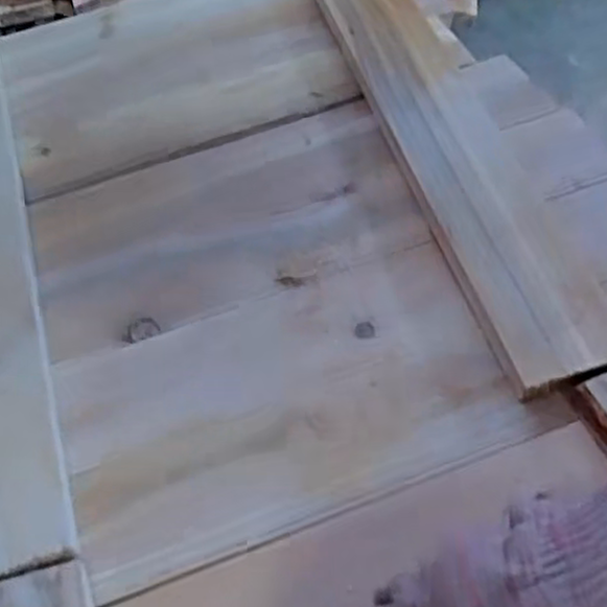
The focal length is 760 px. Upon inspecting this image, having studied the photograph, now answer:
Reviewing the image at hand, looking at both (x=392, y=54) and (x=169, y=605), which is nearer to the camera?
(x=169, y=605)

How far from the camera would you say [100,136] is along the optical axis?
59.0 centimetres

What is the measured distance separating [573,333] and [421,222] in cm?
12.4

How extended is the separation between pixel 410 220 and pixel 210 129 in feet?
0.583

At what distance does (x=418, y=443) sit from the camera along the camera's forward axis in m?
0.456

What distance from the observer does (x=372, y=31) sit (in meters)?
0.635

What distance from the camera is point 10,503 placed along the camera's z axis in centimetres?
41.4

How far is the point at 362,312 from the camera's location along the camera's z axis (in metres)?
0.501

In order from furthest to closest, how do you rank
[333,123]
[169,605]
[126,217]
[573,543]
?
1. [333,123]
2. [126,217]
3. [169,605]
4. [573,543]

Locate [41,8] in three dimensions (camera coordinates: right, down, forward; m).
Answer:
(-0.339, -0.381, 0.928)

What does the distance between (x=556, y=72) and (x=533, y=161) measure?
881mm

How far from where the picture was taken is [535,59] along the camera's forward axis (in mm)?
1364

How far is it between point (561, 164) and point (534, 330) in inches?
5.97

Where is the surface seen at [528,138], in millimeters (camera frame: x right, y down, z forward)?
(168, -125, 581)

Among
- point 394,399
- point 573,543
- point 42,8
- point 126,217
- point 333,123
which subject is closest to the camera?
point 573,543

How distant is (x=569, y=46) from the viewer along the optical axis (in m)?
1.382

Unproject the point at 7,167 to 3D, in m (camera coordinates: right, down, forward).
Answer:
(-0.233, -0.106, 0.574)

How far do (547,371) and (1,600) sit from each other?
12.63 inches

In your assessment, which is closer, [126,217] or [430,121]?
[126,217]

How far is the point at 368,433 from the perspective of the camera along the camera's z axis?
45.9cm

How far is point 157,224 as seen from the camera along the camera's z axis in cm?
53.5

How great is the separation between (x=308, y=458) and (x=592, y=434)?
157mm

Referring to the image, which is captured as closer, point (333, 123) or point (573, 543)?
point (573, 543)
